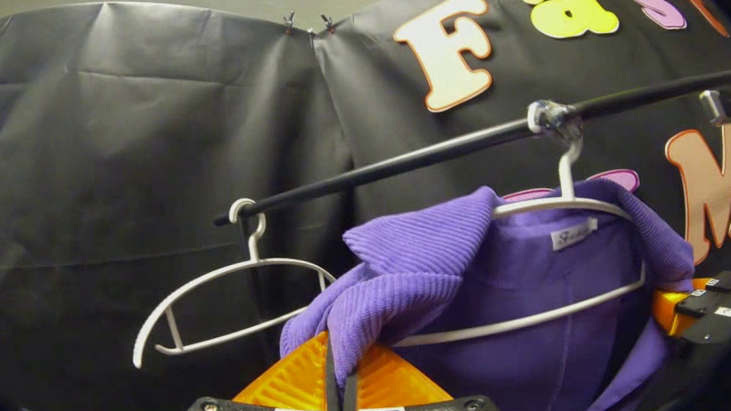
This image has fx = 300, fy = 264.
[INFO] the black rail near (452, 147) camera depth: 24 centimeters.
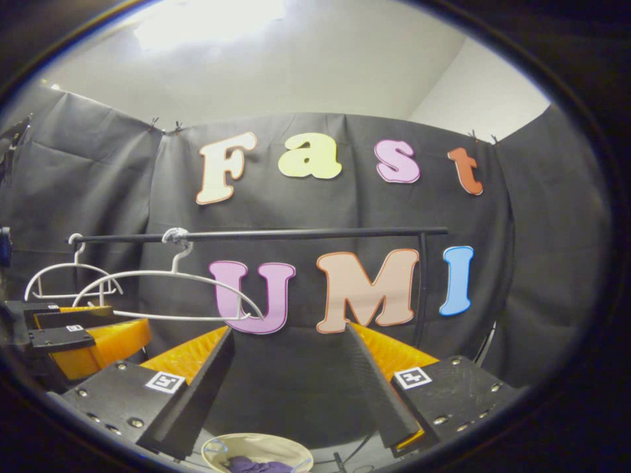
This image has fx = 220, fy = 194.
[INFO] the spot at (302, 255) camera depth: 68 centimeters.
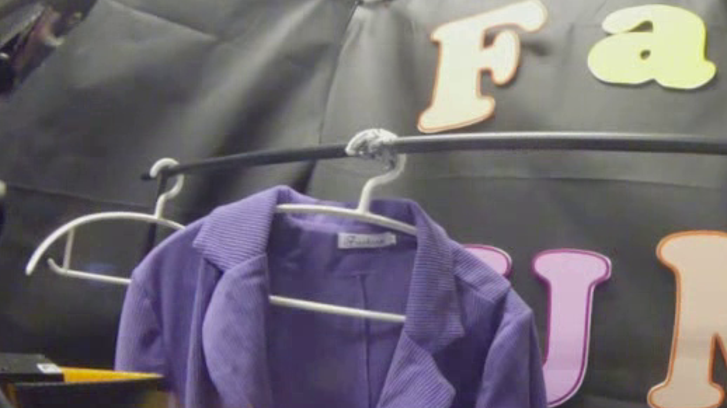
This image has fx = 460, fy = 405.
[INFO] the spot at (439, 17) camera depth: 101 centimeters.
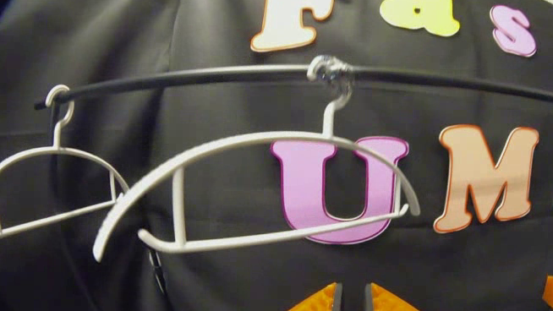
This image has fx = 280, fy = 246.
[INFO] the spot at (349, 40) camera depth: 59 centimeters.
